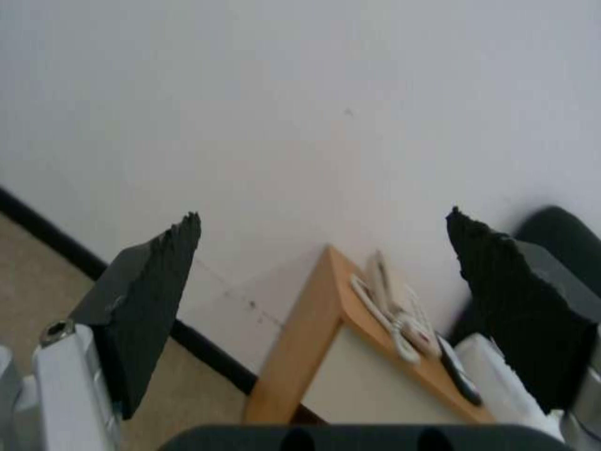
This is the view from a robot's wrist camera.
Taking the wooden nightstand at [300, 351] as the closer one, how much farther is pixel [211, 283]?
A. 235 millimeters
B. 417 millimeters
C. 739 millimeters
A.
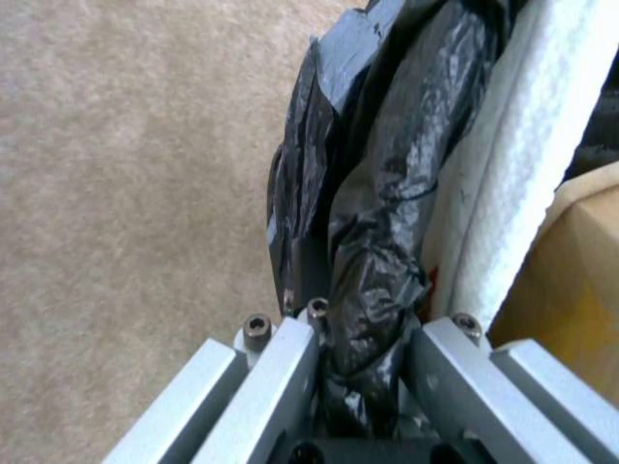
Taking pixel [140, 239] as the closer one, how much farther is pixel [242, 234]?
A. 101 millimeters
B. 16 millimeters
C. 55 millimeters
D. 30 millimeters
C.
